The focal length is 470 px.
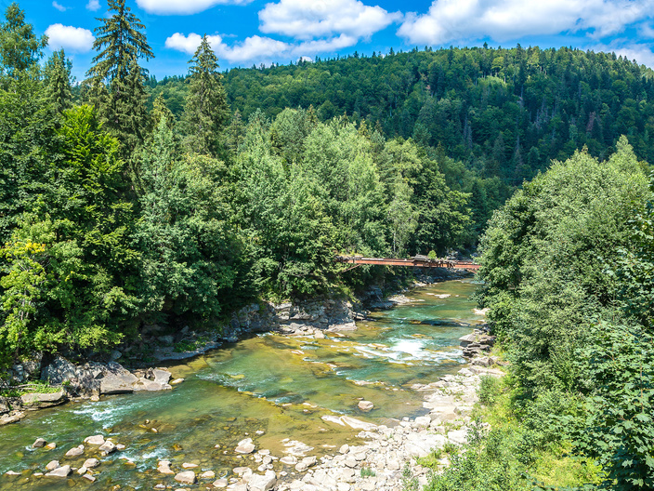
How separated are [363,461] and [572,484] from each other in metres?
7.42

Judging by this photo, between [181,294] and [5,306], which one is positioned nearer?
[5,306]

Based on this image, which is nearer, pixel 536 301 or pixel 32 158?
pixel 536 301

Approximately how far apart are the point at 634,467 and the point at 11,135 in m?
30.0

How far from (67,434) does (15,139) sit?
51.3 ft

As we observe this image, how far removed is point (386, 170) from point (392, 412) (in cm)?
4694

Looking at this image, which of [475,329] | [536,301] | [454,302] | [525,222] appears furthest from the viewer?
[454,302]

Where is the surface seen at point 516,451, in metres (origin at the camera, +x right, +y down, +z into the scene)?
(5.95, 6.44, 14.86)

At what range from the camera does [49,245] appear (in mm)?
24339

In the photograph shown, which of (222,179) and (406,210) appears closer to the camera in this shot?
(222,179)

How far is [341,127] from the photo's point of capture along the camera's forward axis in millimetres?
73106

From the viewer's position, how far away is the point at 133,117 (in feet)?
115

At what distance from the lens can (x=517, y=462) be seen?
13854 millimetres

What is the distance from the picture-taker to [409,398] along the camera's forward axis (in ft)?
80.2

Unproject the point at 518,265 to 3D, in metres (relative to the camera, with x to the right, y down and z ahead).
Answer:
(12.81, 1.31, 30.89)

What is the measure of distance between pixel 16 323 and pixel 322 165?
3588cm

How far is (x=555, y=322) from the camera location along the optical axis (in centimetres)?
1878

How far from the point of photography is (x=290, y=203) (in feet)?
136

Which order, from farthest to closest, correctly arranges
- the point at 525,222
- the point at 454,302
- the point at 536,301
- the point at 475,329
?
1. the point at 454,302
2. the point at 475,329
3. the point at 525,222
4. the point at 536,301

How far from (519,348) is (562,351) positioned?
2296 millimetres

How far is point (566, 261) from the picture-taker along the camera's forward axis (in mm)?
21505

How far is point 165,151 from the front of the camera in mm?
32685

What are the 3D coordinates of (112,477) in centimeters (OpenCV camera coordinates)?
(-744, 805, 1714)
